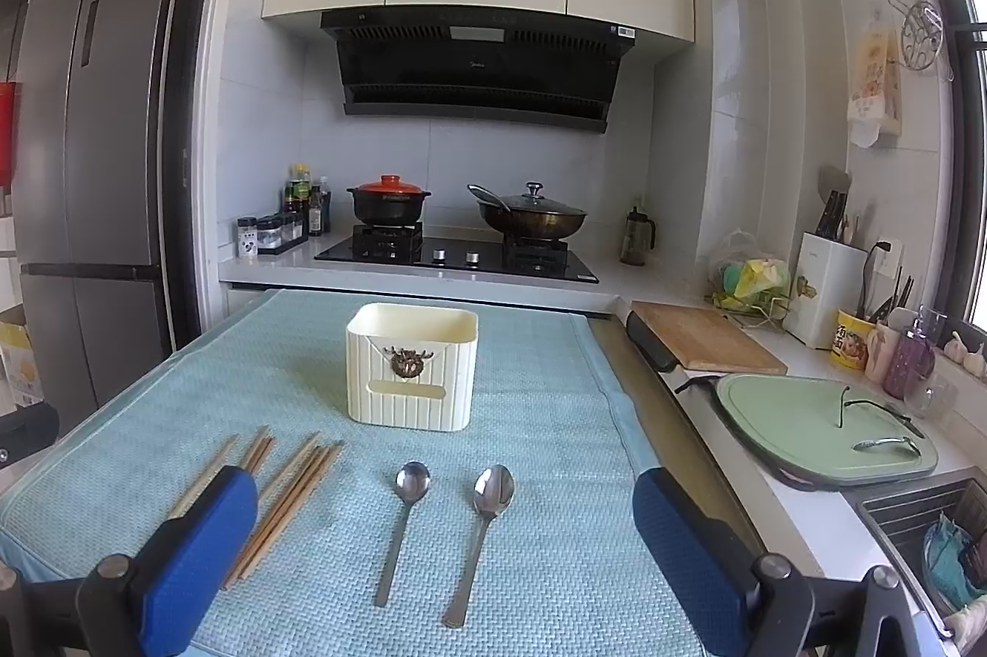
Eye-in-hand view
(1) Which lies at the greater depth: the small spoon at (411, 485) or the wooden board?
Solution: The wooden board.
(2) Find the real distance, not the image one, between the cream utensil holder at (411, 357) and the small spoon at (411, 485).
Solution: 6 inches.
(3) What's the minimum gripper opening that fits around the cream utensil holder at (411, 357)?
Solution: 6 inches.
